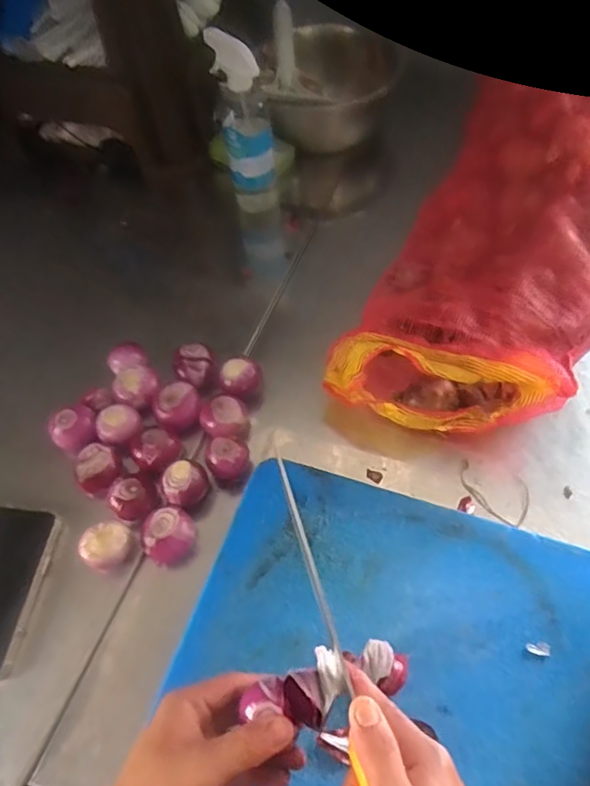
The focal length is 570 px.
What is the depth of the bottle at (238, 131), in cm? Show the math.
Edge pixels: (221, 30), (258, 213)
Real span ≈ 25.6 cm
Apparent span = sqrt((258 - 221)^2 + (213 - 30)^2) = 187 px
Depth = focal length * real span / apparent span = 570 * 25.6 / 187 = 78.0 cm
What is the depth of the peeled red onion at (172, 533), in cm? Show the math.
Edge pixels: (169, 506), (169, 567)
Real span ≈ 6.3 cm
Apparent span = 567 - 506 = 61 px
Depth = focal length * real span / apparent span = 570 * 6.3 / 61 = 58.9 cm
